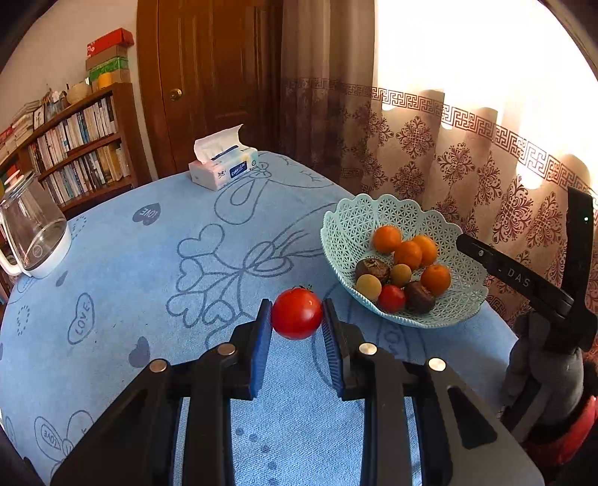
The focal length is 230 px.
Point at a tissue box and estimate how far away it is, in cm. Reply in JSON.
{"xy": [212, 174], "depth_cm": 40.1}
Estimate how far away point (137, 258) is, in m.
0.287
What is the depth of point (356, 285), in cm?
23.2
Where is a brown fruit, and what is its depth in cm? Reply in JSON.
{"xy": [374, 267], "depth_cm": 24.9}
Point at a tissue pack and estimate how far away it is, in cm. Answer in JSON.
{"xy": [223, 159], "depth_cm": 42.1}
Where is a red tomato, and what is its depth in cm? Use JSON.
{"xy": [295, 317], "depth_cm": 10.7}
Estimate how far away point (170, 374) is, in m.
0.064
